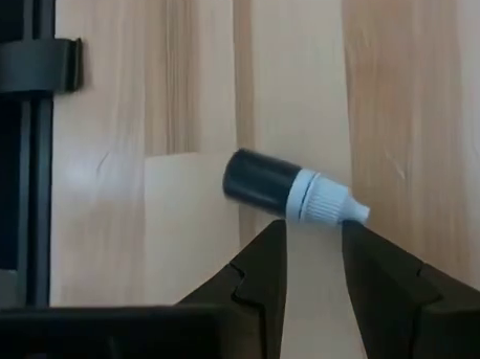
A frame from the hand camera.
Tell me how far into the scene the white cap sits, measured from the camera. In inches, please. 4.2 in
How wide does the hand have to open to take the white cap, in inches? 0.5 in
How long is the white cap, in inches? 1.0 in
